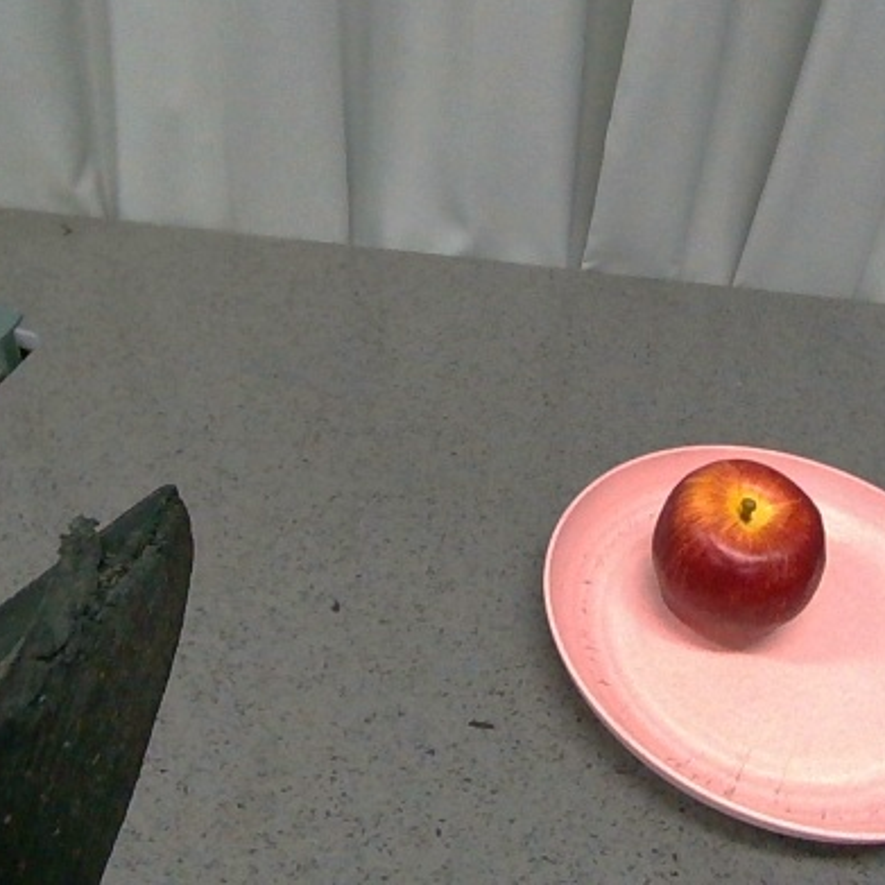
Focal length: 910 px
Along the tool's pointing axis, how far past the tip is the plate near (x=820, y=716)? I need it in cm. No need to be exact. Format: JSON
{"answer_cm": 19}
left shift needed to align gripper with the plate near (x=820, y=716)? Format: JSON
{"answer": false}
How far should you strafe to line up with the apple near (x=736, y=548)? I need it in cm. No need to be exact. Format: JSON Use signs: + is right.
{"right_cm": 11}
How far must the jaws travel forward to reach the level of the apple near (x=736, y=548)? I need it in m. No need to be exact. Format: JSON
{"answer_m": 0.23}
